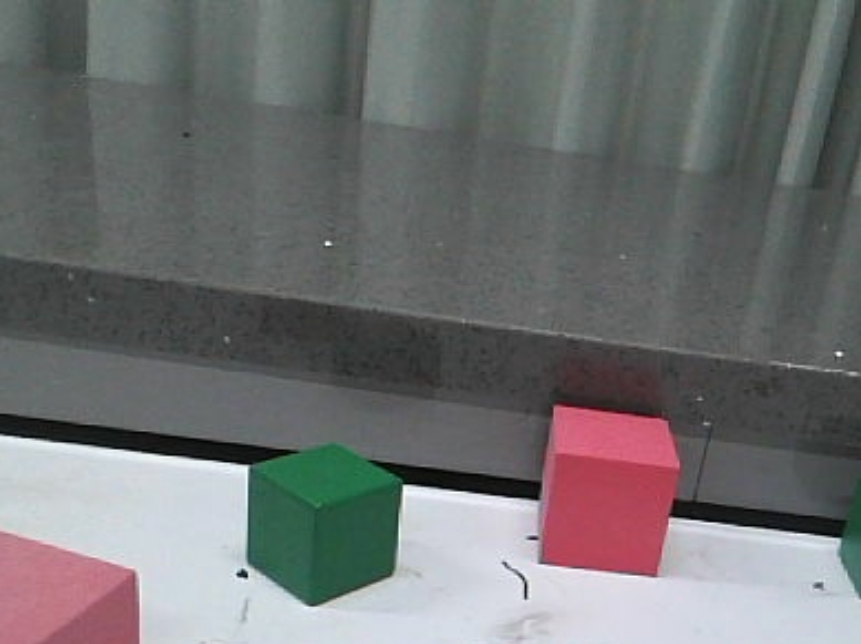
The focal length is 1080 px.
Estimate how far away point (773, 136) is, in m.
1.14
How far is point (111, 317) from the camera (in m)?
0.54
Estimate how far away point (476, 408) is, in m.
0.57
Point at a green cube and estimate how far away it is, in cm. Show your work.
Pixel: (324, 510)
Endpoints: (325, 445), (325, 600)
Apparent size = 600 - 445 = 155 px
True size ≈ 7.0 cm
Distance = focal length × true size / apparent size = 1080 × 7.0 / 155 = 48.8 cm
